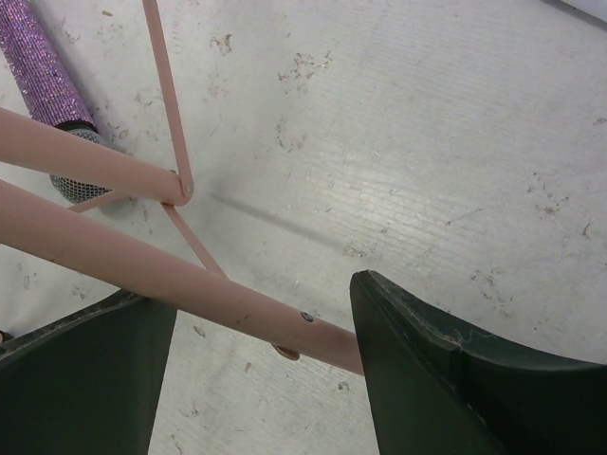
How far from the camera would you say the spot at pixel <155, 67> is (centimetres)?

31.5 centimetres.

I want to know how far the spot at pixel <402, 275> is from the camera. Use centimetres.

24.6 centimetres.

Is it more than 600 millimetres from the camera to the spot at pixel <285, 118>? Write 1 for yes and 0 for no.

0

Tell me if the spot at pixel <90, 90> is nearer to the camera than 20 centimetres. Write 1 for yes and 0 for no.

0

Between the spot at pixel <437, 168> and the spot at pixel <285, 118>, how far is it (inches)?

4.1 inches.

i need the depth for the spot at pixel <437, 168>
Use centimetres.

24.6 centimetres.

